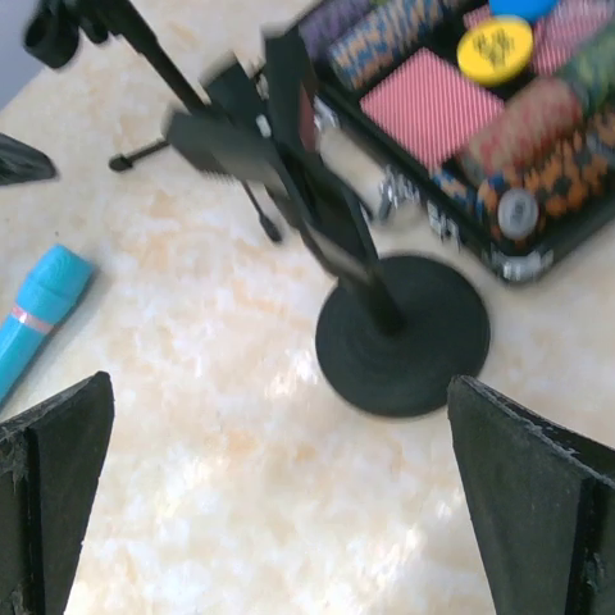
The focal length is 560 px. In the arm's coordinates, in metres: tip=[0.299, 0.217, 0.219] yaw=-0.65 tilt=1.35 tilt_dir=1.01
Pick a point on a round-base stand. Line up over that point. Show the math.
Round-base stand: pixel (391, 372)
Spot straight below the gripper: (416, 495)
Gap right in the image ≈ -0.005 m
Gap up in the image ≈ 0.071 m
Image right, in the arm's axes = (cos(yaw), sin(yaw)) = (cos(-0.65), sin(-0.65)) = (0.796, -0.605)
Image up, in the arm's axes = (-sin(yaw), cos(yaw)) = (0.605, 0.796)
Move = gap right × image right + gap up × image up = -0.005 × (0.796, -0.605) + 0.071 × (0.605, 0.796) = (0.039, 0.060) m
New position = tip + move = (0.299, 0.217) + (0.039, 0.060) = (0.338, 0.277) m
Distance to move = √(0.039² + 0.060²) = 0.072 m
Already lined up (within 0.02 m)? 0.072 ≥ 0.02, so no
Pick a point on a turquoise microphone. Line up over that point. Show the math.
Turquoise microphone: pixel (58, 278)
Spot straight below the gripper: (416, 495)
Gap right in the image ≈ -0.271 m
Gap up in the image ≈ 0.182 m
Image right, in the arm's axes = (cos(yaw), sin(yaw)) = (cos(-0.65), sin(-0.65)) = (0.796, -0.605)
Image up, in the arm's axes = (-sin(yaw), cos(yaw)) = (0.605, 0.796)
Move = gap right × image right + gap up × image up = -0.271 × (0.796, -0.605) + 0.182 × (0.605, 0.796) = (-0.106, 0.309) m
New position = tip + move = (0.299, 0.217) + (-0.106, 0.309) = (0.193, 0.526) m
Distance to move = √((-0.106)² + 0.309²) = 0.327 m
Already lined up (within 0.02 m)? 0.327 ≥ 0.02, so no
